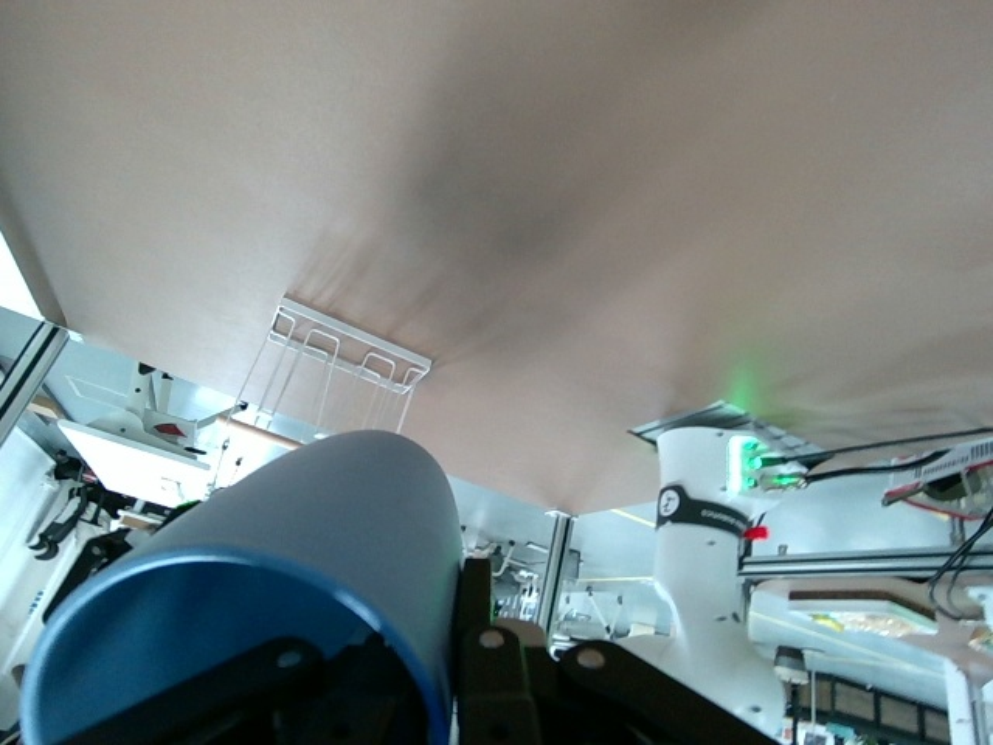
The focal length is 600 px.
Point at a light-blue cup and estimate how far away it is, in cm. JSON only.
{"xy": [335, 544], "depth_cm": 11.6}
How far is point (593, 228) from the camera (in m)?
0.552
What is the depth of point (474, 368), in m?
0.875
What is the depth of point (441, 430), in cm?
114.6
